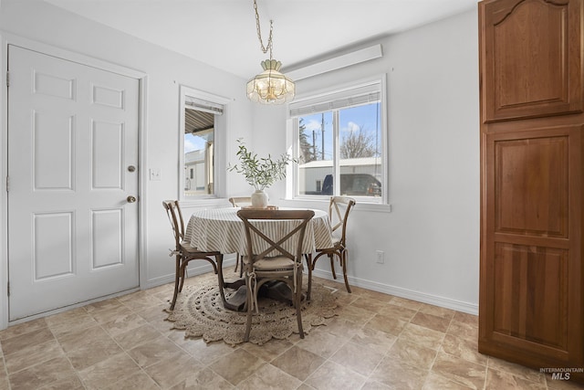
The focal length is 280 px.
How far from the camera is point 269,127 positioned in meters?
3.83

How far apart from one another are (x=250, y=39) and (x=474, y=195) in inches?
102

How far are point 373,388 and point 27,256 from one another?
2.68 meters

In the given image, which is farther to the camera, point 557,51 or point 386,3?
point 386,3

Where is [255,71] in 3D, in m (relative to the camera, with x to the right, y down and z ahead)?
(-0.48, -1.63, 3.71)

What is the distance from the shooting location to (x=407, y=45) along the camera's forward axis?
267 centimetres

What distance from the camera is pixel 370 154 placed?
3.08 meters

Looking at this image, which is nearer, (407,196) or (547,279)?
(547,279)

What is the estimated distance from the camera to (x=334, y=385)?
1483mm

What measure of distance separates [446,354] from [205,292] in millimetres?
2067

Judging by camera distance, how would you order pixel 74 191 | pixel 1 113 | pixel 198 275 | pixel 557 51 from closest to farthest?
pixel 557 51 < pixel 1 113 < pixel 74 191 < pixel 198 275

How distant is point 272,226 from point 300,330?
29.6 inches

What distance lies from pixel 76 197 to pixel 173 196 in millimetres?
898

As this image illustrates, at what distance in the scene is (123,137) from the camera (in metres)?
2.74

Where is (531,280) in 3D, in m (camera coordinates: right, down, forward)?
(1.38, 0.49, 1.61)

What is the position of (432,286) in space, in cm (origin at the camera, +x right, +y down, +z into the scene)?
(129, 84, 256)

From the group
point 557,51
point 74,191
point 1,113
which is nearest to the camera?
point 557,51

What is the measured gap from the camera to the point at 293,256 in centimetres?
201

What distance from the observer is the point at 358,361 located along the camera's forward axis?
1698 millimetres

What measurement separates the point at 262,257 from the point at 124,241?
1.69 meters

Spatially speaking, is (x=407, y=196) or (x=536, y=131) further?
(x=407, y=196)

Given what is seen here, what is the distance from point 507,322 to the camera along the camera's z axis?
5.49ft

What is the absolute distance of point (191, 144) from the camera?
3.54m
